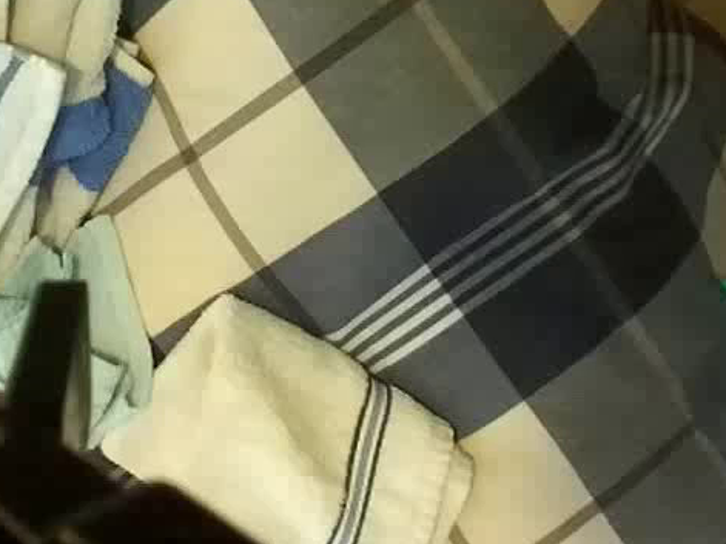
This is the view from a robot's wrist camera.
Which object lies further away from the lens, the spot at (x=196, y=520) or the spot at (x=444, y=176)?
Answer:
The spot at (x=444, y=176).
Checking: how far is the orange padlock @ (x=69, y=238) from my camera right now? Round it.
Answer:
Not in the image.
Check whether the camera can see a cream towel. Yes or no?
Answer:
Yes.
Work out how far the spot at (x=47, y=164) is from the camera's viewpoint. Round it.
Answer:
25 inches.
